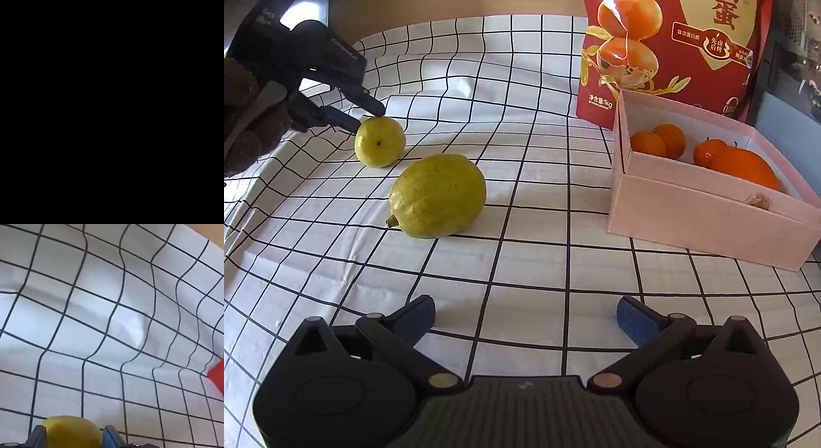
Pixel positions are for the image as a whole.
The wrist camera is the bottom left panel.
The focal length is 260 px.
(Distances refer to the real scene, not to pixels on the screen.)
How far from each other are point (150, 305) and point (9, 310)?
14.8 cm

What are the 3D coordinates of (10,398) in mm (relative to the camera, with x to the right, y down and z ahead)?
(-87, 53, 209)

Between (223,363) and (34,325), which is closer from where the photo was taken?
(34,325)

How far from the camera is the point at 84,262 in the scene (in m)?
0.25

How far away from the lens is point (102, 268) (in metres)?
0.26

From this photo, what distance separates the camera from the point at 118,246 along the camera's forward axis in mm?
295

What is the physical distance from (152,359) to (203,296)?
12.3 cm

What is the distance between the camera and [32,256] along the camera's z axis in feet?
0.79

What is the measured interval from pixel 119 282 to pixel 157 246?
7.9cm

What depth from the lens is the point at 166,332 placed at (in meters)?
0.31

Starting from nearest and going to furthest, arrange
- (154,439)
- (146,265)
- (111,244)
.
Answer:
(154,439)
(111,244)
(146,265)

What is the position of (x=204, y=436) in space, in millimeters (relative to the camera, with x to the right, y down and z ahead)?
(119, 119, 295)

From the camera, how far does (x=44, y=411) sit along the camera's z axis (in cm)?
21.7

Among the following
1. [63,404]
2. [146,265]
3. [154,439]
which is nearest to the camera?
[63,404]

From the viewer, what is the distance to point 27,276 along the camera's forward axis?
248 millimetres

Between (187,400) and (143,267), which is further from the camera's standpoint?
(187,400)

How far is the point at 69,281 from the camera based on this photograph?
9.95 inches

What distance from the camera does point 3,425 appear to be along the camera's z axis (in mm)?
189

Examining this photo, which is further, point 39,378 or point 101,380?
point 101,380

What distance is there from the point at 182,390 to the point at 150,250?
0.18 m

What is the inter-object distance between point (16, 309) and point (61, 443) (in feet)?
0.46

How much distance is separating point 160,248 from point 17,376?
0.705ft

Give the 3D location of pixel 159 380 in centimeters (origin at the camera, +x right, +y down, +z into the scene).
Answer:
(6.0, 5.4, 31.9)
